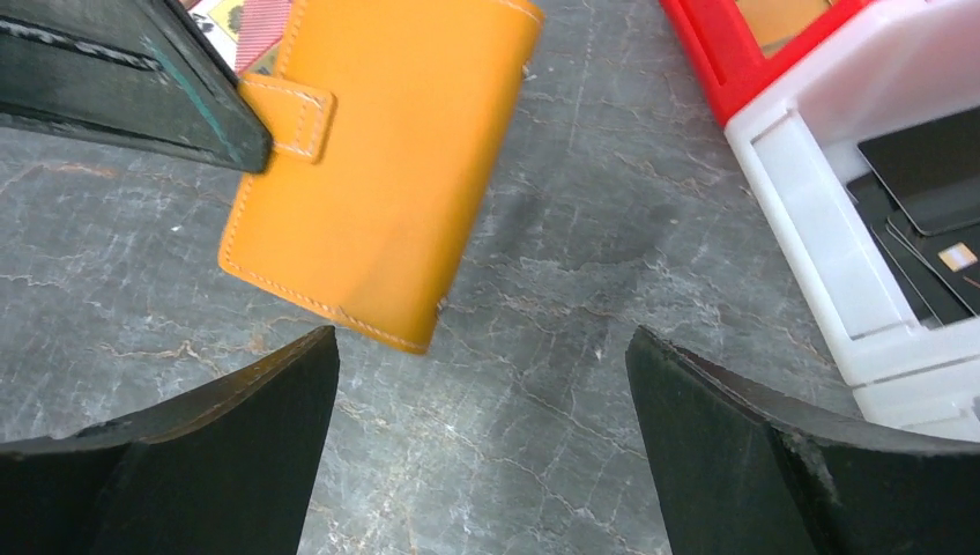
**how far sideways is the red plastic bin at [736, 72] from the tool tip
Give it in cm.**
right 11.4

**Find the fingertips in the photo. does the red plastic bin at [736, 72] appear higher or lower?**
Higher

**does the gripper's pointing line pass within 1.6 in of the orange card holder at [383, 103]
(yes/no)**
No

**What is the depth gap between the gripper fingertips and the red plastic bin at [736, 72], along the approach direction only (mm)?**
131

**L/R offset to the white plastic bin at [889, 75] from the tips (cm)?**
right 16.1

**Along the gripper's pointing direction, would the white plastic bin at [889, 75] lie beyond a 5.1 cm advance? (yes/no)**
Yes

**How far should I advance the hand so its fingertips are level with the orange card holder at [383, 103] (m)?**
0.047

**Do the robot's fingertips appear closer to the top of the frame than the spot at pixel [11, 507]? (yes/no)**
Yes

